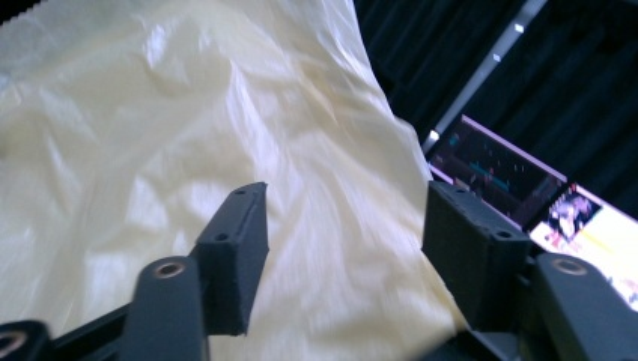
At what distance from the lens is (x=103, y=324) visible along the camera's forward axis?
0.061m

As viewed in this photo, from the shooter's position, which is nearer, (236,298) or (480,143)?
(236,298)

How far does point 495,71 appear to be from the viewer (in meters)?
1.903

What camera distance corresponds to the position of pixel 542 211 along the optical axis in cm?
168.0

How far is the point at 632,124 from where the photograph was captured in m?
1.622

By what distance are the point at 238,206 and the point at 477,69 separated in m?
2.213

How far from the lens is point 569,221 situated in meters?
1.625

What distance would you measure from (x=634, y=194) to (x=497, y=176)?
1.924 ft

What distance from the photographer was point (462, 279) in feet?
0.264

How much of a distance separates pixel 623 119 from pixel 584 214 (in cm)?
53.2

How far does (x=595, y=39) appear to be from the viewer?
5.582 feet

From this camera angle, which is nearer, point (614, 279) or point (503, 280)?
point (503, 280)

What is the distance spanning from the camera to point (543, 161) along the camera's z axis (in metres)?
1.749

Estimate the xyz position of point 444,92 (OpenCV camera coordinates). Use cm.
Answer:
(80.0, -55.9, 206.7)

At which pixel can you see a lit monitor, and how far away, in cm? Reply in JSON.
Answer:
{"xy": [527, 196], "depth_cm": 171.0}

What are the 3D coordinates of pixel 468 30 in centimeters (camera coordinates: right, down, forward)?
(92.1, -91.9, 199.1)

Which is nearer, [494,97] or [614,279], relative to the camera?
[614,279]

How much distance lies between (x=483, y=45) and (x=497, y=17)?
0.170m

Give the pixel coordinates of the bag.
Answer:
[151, 128]
